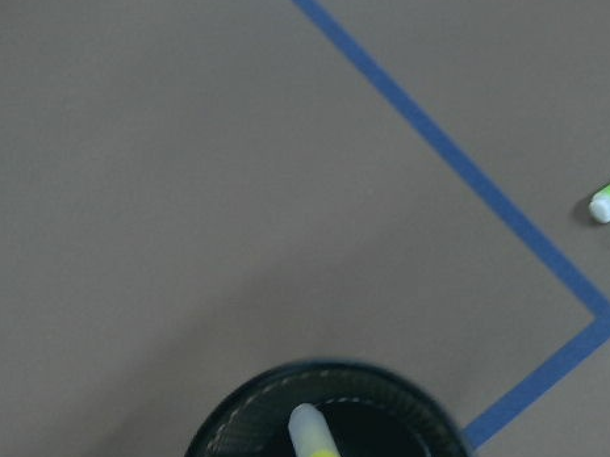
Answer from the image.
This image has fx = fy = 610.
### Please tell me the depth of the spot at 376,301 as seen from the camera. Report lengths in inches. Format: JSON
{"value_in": 11.1}

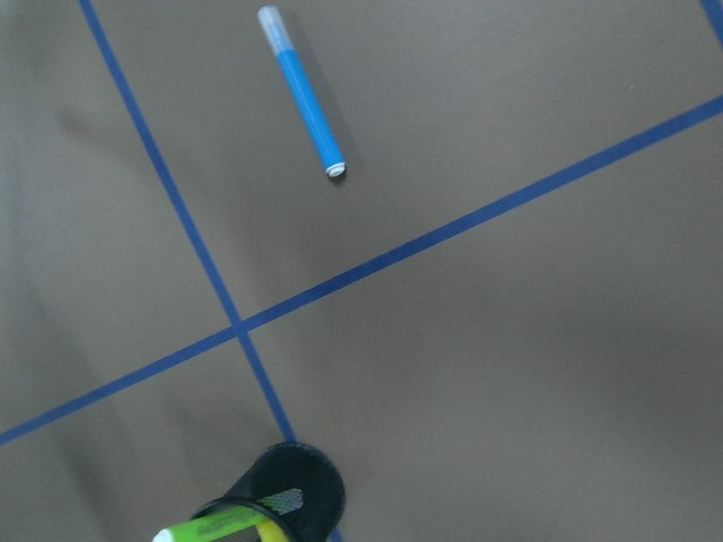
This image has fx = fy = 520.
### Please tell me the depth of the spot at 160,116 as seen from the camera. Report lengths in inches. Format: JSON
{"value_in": 16.7}

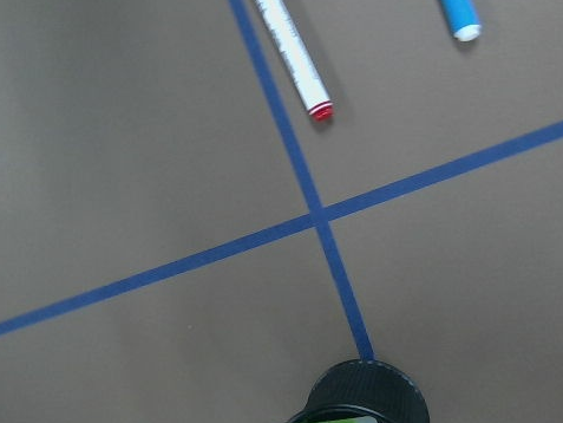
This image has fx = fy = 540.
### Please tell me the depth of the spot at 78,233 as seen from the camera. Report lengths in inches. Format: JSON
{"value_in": 16.6}

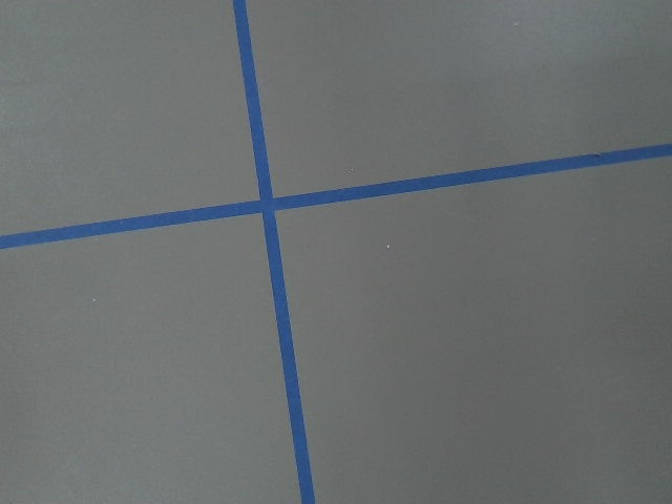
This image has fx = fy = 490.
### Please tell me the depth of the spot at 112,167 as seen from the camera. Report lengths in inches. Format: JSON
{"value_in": 15.0}

